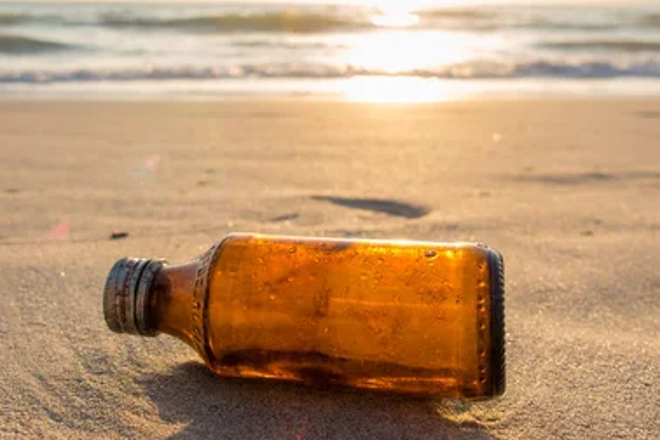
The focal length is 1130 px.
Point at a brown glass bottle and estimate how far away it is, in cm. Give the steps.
Location: (327, 311)
Edge pixels: (103, 294), (501, 325)
Size in the image = sqrt((501 - 103)^2 + (325 - 294)^2) = 399 px
True size ≈ 13.3 cm
Distance from the camera = focal length * true size / size in the image = 1130 * 13.3 / 399 = 37.7 cm
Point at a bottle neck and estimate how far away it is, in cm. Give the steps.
Location: (151, 297)
Edge pixels: (103, 294), (192, 302)
Size in the image = sqrt((192 - 103)^2 + (302 - 294)^2) = 89 px
True size ≈ 3.1 cm
Distance from the camera = focal length * true size / size in the image = 1130 * 3.1 / 89 = 39.4 cm
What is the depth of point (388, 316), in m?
0.369
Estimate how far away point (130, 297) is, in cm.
38.3
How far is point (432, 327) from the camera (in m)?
0.366
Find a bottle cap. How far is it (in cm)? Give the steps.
Location: (130, 295)
Edge pixels: (124, 330), (135, 259)
Size in the image = sqrt((135 - 124)^2 + (330 - 259)^2) = 72 px
True size ≈ 2.5 cm
Distance from the camera = focal length * true size / size in the image = 1130 * 2.5 / 72 = 39.2 cm
